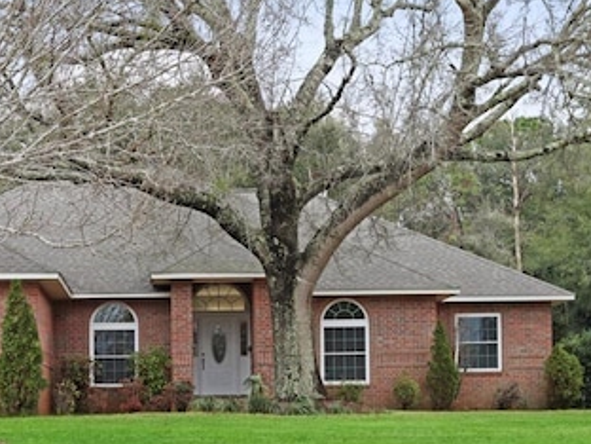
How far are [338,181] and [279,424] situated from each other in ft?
17.3

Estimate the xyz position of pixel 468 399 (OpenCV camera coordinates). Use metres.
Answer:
(4.12, 4.23, 29.70)

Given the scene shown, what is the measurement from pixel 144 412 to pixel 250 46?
10.6 m

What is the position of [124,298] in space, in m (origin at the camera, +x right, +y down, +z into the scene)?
(-3.95, 1.77, 28.10)

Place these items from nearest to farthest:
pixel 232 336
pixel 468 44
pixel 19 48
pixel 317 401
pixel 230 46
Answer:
pixel 19 48
pixel 230 46
pixel 468 44
pixel 317 401
pixel 232 336

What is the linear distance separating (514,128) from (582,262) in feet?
67.3

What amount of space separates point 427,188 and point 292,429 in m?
10.7

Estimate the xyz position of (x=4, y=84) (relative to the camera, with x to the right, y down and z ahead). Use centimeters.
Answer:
(-323, -153, 1351)

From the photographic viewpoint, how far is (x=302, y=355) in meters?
24.0

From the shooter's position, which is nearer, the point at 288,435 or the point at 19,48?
the point at 19,48

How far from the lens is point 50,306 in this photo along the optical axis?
27.8 meters

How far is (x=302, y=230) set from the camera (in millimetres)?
29965

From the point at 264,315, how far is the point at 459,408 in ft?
17.2

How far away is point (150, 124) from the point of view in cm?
1443

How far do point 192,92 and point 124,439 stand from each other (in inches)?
183

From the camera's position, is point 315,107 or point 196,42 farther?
point 315,107

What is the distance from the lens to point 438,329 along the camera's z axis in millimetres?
28452

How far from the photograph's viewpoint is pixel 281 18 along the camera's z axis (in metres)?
18.7

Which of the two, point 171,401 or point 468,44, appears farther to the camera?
point 171,401

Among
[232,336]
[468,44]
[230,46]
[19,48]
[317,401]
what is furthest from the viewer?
[232,336]

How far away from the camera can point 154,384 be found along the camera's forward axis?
26.5 meters

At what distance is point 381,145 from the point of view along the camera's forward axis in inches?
818

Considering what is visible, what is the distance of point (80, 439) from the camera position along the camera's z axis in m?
15.7
